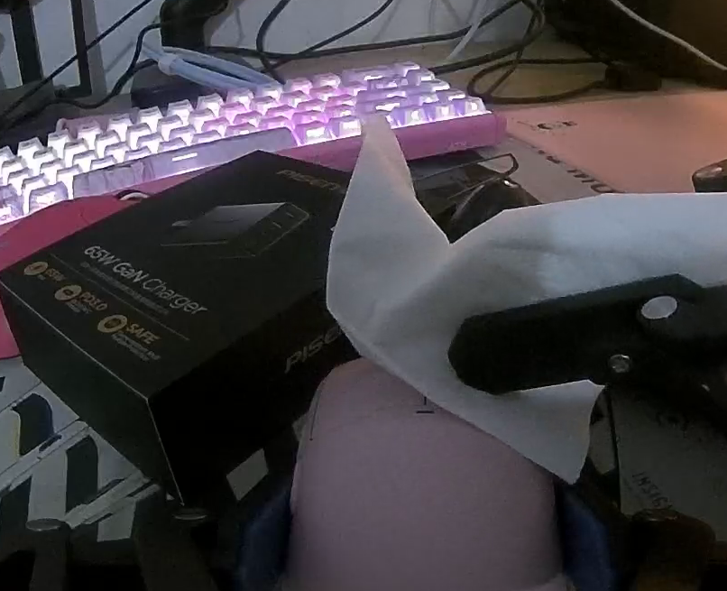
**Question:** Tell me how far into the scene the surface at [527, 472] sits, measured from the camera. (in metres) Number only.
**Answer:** 0.111

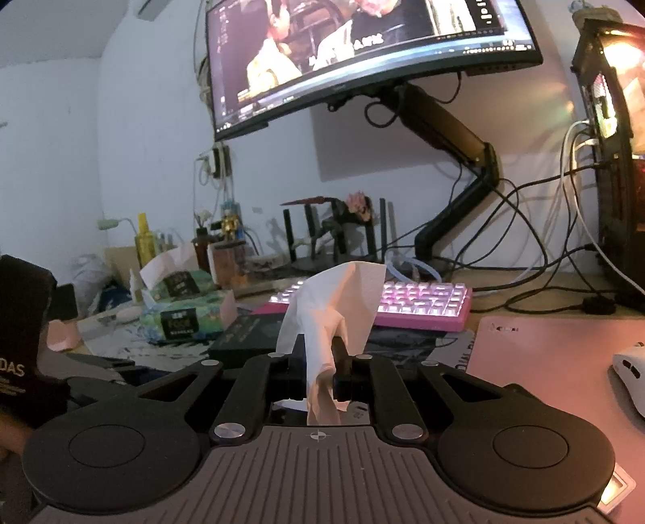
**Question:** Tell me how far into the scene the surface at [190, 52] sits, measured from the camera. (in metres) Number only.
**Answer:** 0.951

